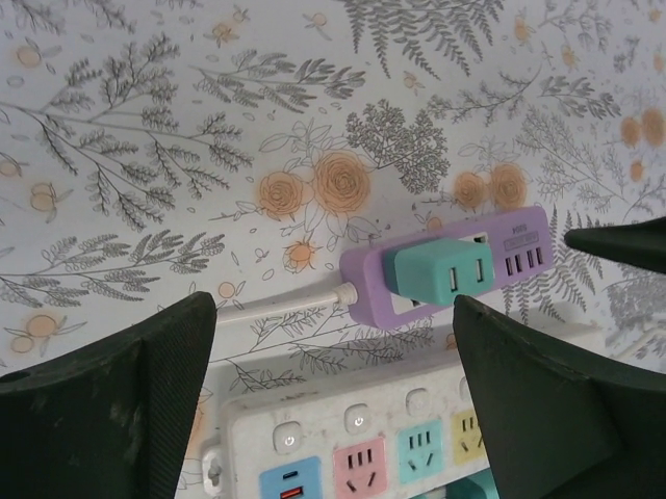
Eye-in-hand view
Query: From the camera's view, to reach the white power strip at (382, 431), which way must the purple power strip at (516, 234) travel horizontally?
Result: left
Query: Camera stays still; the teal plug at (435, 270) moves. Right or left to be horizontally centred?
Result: left
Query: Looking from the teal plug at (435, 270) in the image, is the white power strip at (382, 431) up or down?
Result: down
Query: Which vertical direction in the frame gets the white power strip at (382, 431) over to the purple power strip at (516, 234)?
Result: up
